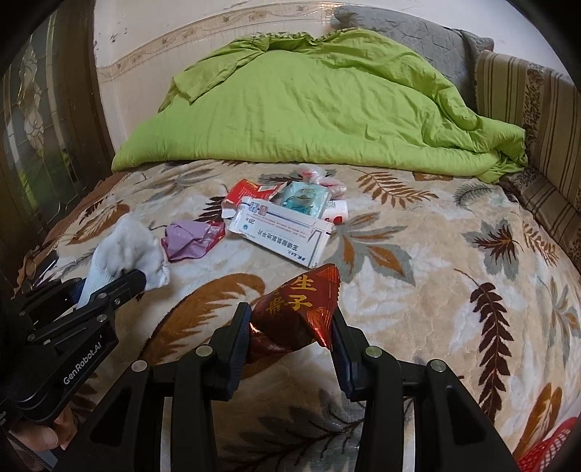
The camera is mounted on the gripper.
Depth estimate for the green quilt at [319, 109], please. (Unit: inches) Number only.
18.4

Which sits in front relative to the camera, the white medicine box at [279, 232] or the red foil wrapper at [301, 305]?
red foil wrapper

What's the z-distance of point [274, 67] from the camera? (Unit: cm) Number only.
47.0

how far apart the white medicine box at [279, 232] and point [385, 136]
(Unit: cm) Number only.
40.1

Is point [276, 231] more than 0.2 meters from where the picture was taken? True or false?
True.

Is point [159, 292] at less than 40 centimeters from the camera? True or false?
True.

